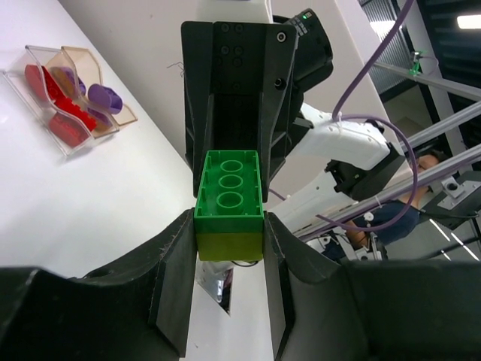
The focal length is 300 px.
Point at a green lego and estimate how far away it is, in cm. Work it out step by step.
Pixel: (229, 212)
Edges: (196, 205), (261, 205)
Apparent size = 261 − 196 = 65 px
Real size ≈ 3.1 cm
Distance = focal length × real size / apparent size = 300 × 3.1 / 65 = 14.3 cm
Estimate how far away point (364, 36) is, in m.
1.332
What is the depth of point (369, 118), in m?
0.483
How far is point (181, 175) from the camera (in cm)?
79.6
